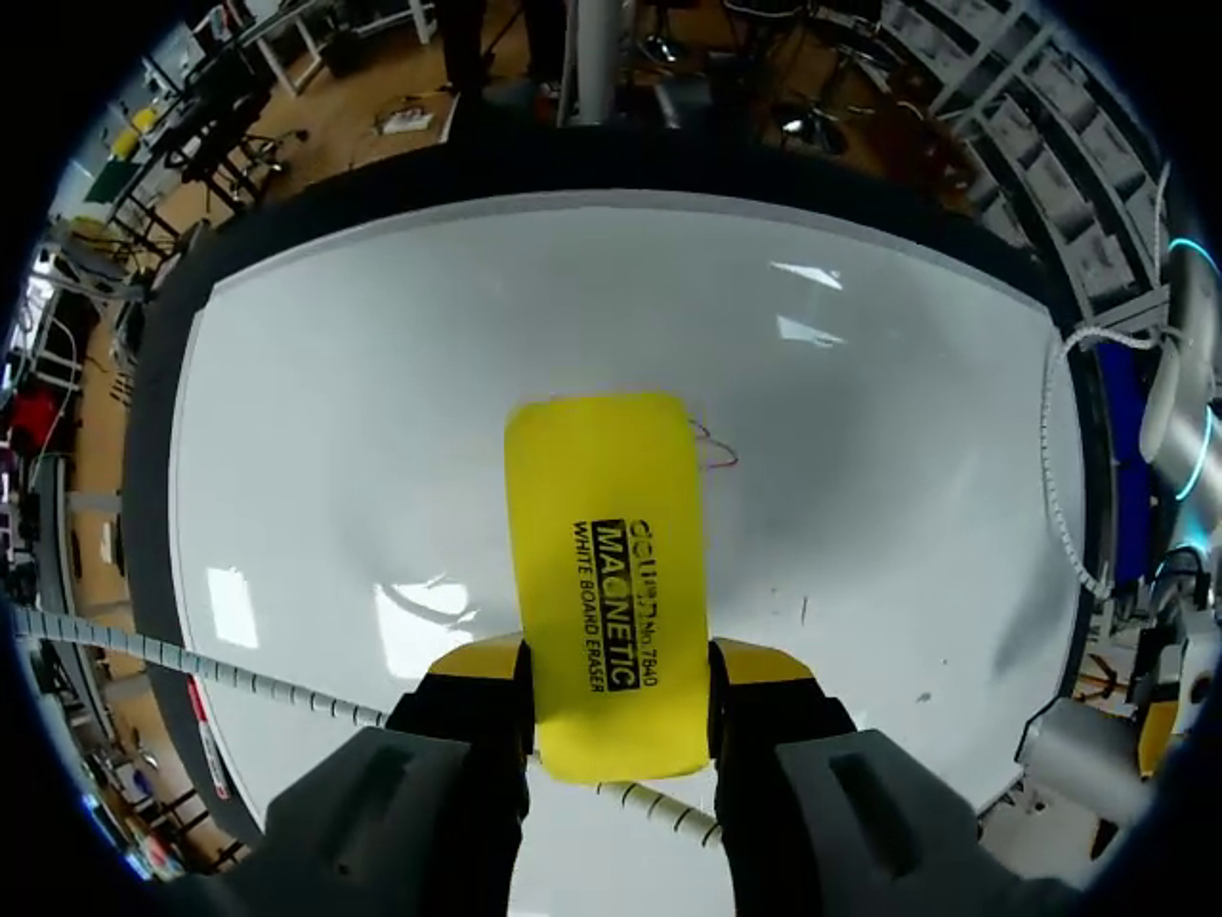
estimated width of the yellow eraser @ (x=600, y=469): 5 cm
the yellow eraser @ (x=600, y=469) z-depth: 10 cm
